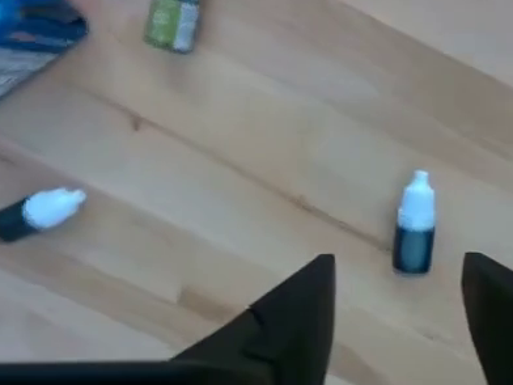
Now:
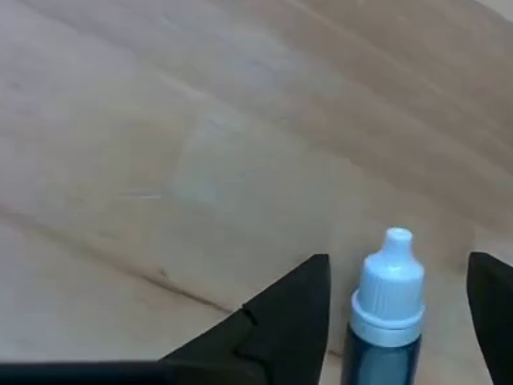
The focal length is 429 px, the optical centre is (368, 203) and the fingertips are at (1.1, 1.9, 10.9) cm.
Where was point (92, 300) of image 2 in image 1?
[265, 213]
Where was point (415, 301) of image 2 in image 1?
[431, 207]
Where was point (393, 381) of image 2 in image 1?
[420, 251]
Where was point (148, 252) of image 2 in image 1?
[296, 186]
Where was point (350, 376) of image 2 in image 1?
[397, 250]
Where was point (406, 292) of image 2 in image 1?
[425, 202]
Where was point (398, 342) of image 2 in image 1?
[422, 228]
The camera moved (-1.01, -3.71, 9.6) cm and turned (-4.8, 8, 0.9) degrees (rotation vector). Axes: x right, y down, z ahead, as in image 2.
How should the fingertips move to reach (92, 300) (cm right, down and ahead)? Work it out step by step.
Match in image 1: (265, 213)
Lens distortion: small
Corrected for the turn = (265, 213) rotated by (4.8, -8, -0.9) degrees = (199, 179)
Disparity in y = 179 - 300 = -121 px
Pixels from centre = 179 - 203 = -24 px
Depth = (focal length * move down - pixels from centre * move ahead) / disparity = (429 * (-3.71) - (-24) * 9.6) / (-121) = (-1591.59 - (-230.4)) / (-121) = -1361.19 / (-121) = 11.2 cm
Right of the camera = (x - centre x) * depth / focal length = (92 - 368) * 11.2 / 429 = -7.2 cm
Down from the camera = (y - centre y) * depth / focal length = (300 - 203) * 11.2 / 429 = 2.5 cm
Offset = (right, down, depth) - fingertips = (-7.2, 2.5, 11.2) - (1.1, 1.9, 10.9) = (-8.3, 0.6, 0.3) cm
Between the fingers? no
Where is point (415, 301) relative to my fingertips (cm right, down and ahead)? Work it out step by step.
Match in image 1: (431, 207)
Lens distortion: small
Corrected for the turn = (431, 207) rotated by (4.8, -8, -0.9) degrees = (370, 171)
Disparity in y = 171 - 301 = -130 px
Pixels from centre = 171 - 203 = -32 px
Depth = (focal length * move down - pixels from centre * move ahead) / disparity = (429 * (-3.71) - (-32) * 9.6) / (-130) = (-1591.59 - (-307.2)) / (-130) = -1284.39 / (-130) = 9.9 cm
Right of the camera = (x - centre x) * depth / focal length = (415 - 368) * 9.9 / 429 = 1.1 cm
Down from the camera = (y - centre y) * depth / focal length = (301 - 203) * 9.9 / 429 = 2.3 cm
Offset = (right, down, depth) - fingertips = (1.1, 2.3, 9.9) - (1.1, 1.9, 10.9) = (0.0, 0.4, -1.0) cm
Between the fingers? yes
